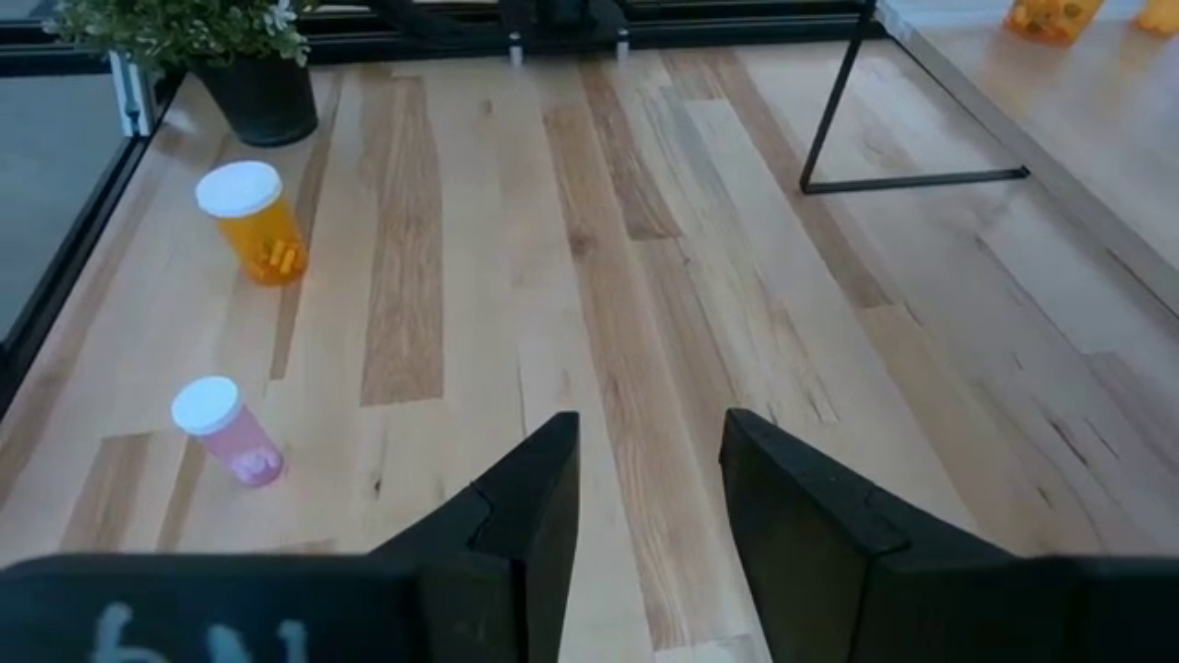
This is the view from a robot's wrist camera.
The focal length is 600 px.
Assuming grippers parked at each side edge of the image and the closer one picks things up, will the right gripper pick up the orange bottle @ (240, 190)?
no
If a marble started at the pink bottle @ (214, 417) and rolled straight toward the right edge of the photo, would it cross the photo's centre line?
yes
If the pink bottle @ (214, 417) were shoved to the left across the picture, would it head toward the edge or the middle?
the edge
After a quarter turn clockwise of the image, which of the pink bottle @ (214, 417) or the orange bottle @ (240, 190) lies closer to the left edge?
the pink bottle
